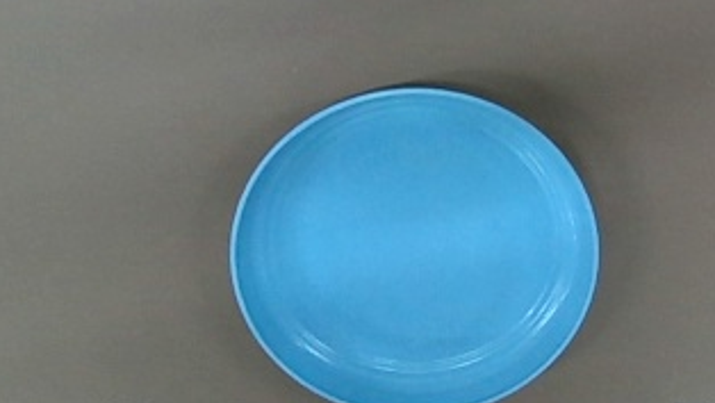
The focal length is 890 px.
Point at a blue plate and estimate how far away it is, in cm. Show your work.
Position in the image: (415, 244)
Edge pixels: (233, 252), (597, 252)
Apparent size = 597 - 233 = 364 px
True size ≈ 19.5 cm
Depth = focal length × true size / apparent size = 890 × 19.5 / 364 = 47.7 cm
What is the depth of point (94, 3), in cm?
45.1
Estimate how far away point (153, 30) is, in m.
0.46
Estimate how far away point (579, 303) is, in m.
0.49
